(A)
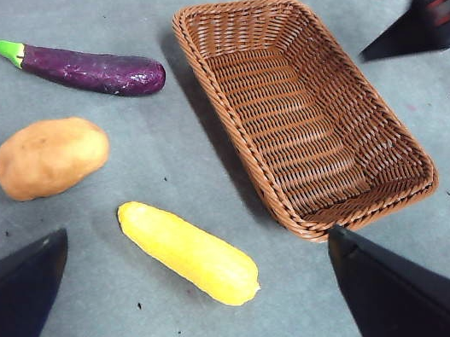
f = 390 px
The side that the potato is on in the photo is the left.
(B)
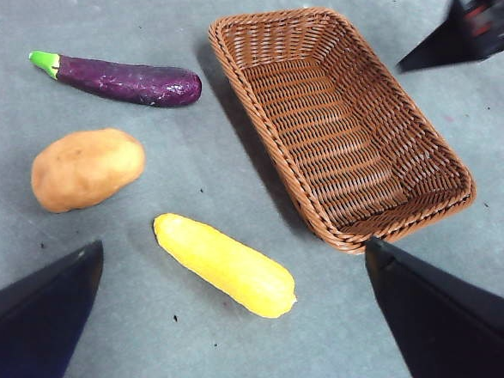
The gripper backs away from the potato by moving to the right.
